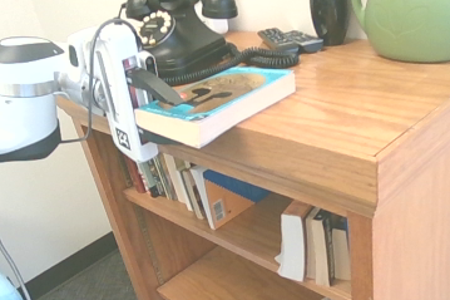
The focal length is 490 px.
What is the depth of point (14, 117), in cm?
71.5
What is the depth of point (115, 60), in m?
0.65
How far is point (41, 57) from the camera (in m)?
0.71
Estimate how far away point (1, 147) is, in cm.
71.1
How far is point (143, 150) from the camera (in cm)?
73.8
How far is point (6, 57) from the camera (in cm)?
68.1
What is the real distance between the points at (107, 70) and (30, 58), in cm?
11.6
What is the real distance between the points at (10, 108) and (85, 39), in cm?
15.7
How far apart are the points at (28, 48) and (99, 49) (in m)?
0.12
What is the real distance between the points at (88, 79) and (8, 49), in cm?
11.2
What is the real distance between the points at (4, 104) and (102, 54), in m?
0.17
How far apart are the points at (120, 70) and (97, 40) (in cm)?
4.8
